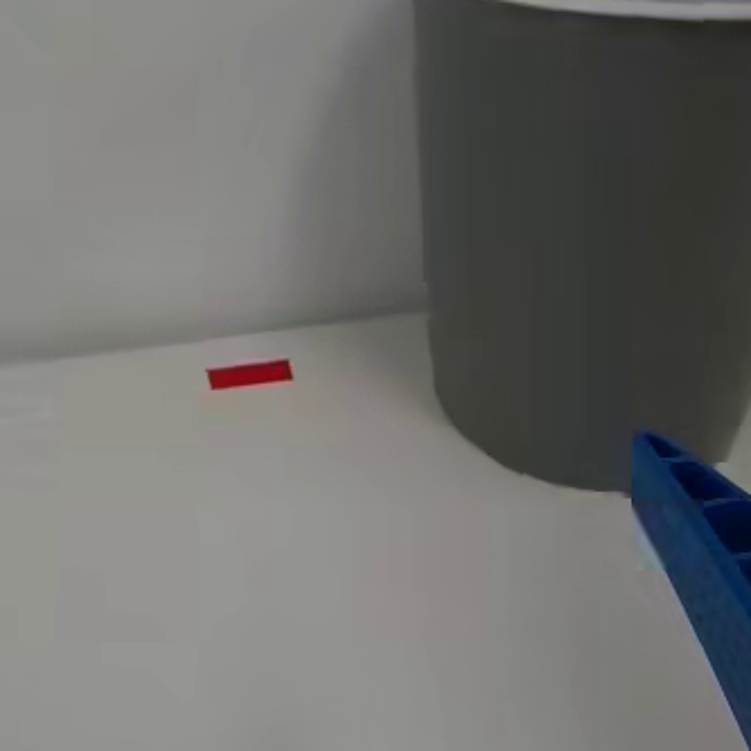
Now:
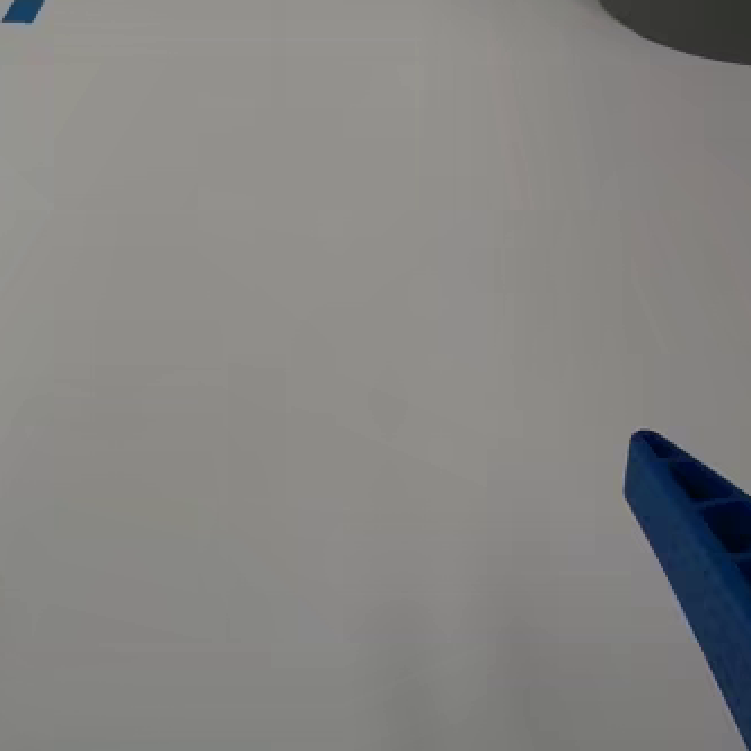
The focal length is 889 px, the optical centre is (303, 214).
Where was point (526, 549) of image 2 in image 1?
out of view
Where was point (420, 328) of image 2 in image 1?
out of view
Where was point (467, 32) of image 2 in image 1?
[308, 485]
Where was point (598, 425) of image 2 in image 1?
out of view
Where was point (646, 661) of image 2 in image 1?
out of view
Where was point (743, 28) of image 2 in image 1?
[608, 456]
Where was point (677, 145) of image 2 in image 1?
[575, 640]
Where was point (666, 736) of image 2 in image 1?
out of view
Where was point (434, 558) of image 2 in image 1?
out of view
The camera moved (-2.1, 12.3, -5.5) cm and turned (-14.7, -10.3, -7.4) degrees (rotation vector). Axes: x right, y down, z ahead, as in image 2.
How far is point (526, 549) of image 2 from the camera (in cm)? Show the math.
Match in image 1: out of view, so can't triangulate
Depth by eye ~ 25.4 cm
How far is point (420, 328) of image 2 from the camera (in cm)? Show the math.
Match in image 1: out of view, so can't triangulate
Depth by eye ~ 32.1 cm
